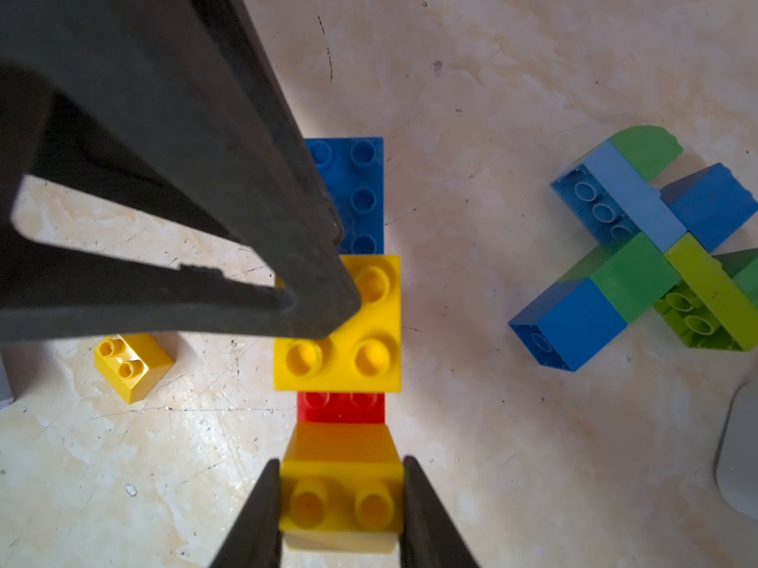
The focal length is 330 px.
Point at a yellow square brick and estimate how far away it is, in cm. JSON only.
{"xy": [341, 468], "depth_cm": 8.5}
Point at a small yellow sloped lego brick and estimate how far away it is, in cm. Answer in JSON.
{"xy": [133, 363], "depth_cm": 18.6}
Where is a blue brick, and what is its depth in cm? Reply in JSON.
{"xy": [348, 160], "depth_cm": 12.4}
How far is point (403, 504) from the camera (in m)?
0.084
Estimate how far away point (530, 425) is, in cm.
20.6
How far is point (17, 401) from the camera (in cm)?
21.8
